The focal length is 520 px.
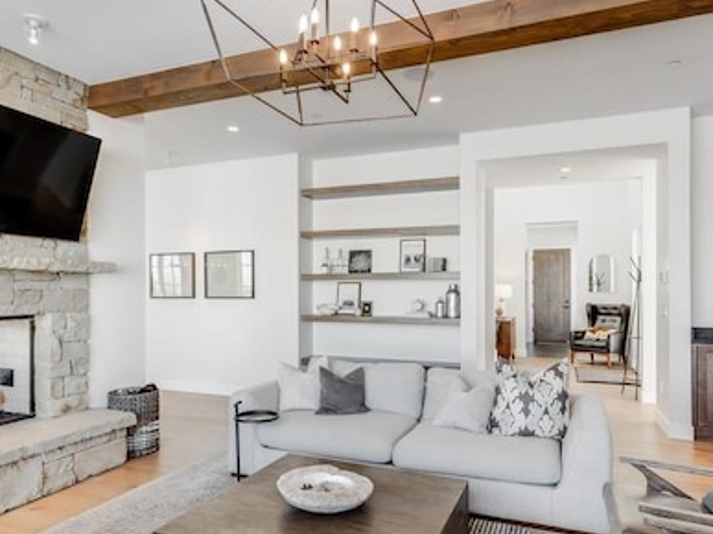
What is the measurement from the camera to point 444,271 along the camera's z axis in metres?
5.60

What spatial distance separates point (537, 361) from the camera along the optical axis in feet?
29.8

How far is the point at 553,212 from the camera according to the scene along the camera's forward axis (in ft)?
33.5

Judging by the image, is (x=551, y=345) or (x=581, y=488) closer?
(x=581, y=488)

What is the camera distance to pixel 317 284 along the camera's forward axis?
637cm

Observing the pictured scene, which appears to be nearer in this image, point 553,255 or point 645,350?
point 645,350

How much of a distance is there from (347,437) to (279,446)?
522 millimetres

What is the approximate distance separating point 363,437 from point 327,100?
2.78 meters

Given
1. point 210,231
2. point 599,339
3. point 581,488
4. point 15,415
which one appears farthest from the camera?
point 599,339

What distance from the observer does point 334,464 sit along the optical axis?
271cm

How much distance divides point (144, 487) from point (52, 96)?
2901mm

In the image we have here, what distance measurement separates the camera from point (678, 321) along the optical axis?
181 inches

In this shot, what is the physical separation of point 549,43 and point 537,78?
0.61 m

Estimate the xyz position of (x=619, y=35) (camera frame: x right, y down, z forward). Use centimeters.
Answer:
(163, -142, 334)

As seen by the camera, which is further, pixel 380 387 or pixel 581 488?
pixel 380 387

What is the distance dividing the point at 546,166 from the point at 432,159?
3.94ft

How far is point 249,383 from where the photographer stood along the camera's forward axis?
6.31 metres

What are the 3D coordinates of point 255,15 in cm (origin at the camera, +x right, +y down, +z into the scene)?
(-59, -145, 315)

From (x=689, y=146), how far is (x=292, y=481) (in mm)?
4362

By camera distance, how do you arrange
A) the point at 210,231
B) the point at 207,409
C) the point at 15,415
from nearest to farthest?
the point at 15,415, the point at 207,409, the point at 210,231

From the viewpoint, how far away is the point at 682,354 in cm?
461

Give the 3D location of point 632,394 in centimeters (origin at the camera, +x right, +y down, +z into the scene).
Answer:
(344, 161, 637)

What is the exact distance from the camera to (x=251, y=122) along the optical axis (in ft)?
16.7
